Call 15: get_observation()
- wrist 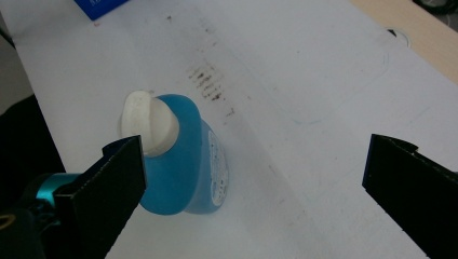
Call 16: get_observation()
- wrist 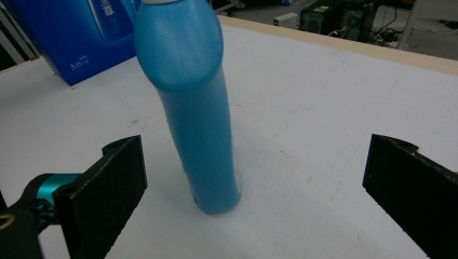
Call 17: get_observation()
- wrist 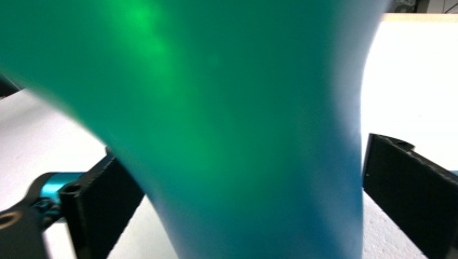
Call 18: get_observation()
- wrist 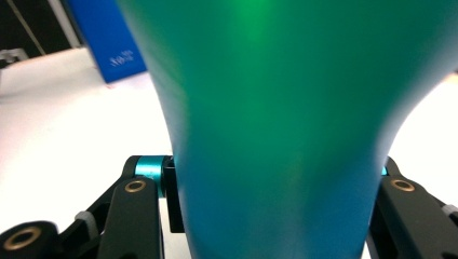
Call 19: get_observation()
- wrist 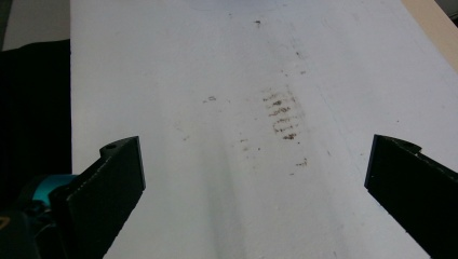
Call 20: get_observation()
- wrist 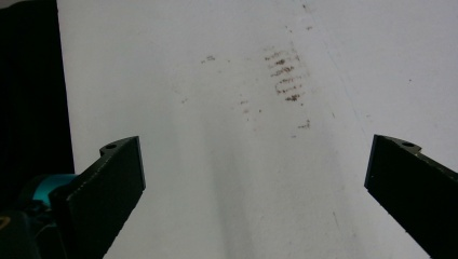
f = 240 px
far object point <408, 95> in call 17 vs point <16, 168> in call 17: point <16, 168> in call 17
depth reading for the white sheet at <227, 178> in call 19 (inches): 9.8
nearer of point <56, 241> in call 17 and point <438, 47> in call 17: point <56, 241> in call 17
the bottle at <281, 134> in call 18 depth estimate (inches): 1.8
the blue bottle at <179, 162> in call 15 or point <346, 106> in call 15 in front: blue bottle at <179, 162> in call 15
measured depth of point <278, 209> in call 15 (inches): 11.2
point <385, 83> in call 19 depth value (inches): 12.2
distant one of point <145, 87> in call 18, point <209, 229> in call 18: point <145, 87> in call 18
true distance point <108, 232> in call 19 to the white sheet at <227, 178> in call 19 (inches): 7.1
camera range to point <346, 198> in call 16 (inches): 8.5
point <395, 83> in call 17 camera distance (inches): 8.4
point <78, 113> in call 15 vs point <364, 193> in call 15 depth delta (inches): 3.4
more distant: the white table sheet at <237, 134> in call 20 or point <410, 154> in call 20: white table sheet at <237, 134> in call 20
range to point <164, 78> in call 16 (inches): 4.7
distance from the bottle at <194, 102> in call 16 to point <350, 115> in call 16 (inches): 9.4
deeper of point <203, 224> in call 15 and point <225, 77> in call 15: point <225, 77> in call 15
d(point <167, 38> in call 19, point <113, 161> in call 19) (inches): 11.1
